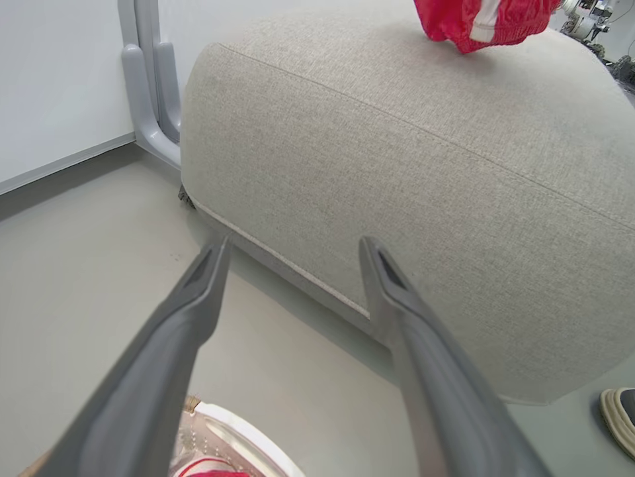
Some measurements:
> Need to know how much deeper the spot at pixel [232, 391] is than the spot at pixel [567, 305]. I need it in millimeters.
123 mm farther.
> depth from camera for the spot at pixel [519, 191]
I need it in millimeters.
Maybe 271 mm.
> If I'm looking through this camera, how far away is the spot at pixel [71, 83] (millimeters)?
That's 452 mm.
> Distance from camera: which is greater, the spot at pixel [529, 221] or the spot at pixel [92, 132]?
That would be the spot at pixel [92, 132].
